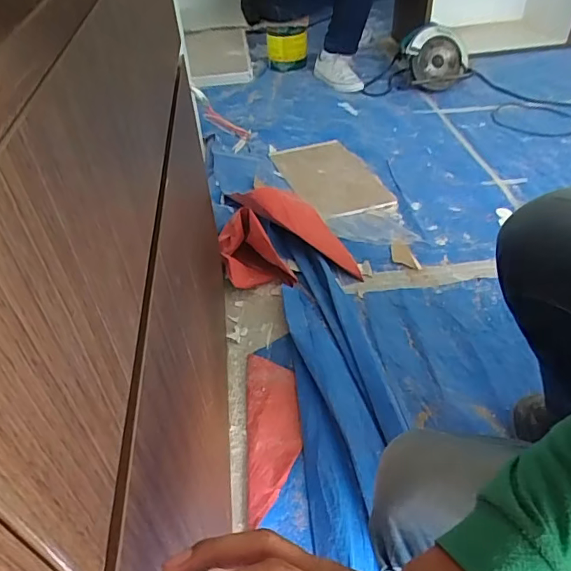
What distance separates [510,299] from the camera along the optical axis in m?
0.525

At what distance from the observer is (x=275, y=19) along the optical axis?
70.10 inches

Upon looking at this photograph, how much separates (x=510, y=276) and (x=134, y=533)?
41.5cm

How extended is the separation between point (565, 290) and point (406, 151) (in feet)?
3.423

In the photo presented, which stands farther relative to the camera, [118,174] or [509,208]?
[509,208]

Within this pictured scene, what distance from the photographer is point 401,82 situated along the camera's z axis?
1763 millimetres

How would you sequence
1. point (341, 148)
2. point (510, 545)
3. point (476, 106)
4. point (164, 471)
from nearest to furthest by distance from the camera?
point (510, 545), point (164, 471), point (341, 148), point (476, 106)

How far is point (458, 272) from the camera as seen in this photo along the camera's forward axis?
41.64 inches

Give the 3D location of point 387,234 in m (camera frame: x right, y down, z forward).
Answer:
(0.237, -0.117, 1.150)

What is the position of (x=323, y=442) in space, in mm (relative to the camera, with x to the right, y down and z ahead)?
(58, 242, 755)

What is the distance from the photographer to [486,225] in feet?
3.896

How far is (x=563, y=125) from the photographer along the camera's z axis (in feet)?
4.998

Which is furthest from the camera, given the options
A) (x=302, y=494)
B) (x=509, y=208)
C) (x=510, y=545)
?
(x=509, y=208)

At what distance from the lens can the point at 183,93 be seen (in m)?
0.800

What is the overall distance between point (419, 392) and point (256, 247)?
0.426 metres

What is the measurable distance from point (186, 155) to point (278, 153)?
2.131 feet

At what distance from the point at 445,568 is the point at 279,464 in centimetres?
46.5

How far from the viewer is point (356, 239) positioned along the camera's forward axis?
3.657ft

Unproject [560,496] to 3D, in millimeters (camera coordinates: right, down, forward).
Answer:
(166, 128, 299)

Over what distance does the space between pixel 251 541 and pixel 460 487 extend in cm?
22.9

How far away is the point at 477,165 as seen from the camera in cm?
136.4

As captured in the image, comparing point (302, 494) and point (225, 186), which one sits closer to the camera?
point (302, 494)
